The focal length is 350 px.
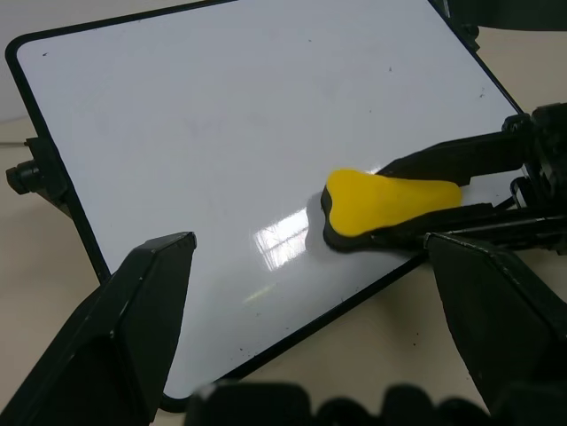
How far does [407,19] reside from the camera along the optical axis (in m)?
0.248

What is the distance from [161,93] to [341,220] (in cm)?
11.2

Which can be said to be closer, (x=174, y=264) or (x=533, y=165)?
(x=174, y=264)

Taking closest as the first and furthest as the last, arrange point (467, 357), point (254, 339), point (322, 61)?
point (467, 357)
point (254, 339)
point (322, 61)

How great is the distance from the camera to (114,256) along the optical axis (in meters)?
0.144

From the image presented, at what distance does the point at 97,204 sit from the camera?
151 mm

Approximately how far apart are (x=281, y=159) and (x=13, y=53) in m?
0.144

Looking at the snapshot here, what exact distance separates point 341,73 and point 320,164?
0.069 m

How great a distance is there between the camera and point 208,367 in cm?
13.5

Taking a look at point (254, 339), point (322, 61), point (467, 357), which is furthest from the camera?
point (322, 61)

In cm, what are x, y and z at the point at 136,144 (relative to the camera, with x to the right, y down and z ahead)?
(-6.9, -3.4, 16.5)

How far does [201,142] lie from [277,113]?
0.046 m

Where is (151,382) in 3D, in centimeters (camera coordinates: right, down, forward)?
(-2.6, 3.3, 6.9)

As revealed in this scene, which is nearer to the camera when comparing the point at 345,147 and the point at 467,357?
the point at 467,357

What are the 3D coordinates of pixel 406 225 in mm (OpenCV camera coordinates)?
(55, 4, 153)

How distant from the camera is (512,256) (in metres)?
0.075

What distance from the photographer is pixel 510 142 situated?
15.8cm

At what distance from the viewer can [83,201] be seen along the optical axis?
0.150 meters

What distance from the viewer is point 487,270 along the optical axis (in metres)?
0.074

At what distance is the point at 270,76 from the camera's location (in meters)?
0.199

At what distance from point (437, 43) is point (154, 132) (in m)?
0.204

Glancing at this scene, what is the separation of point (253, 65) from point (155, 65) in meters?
0.054
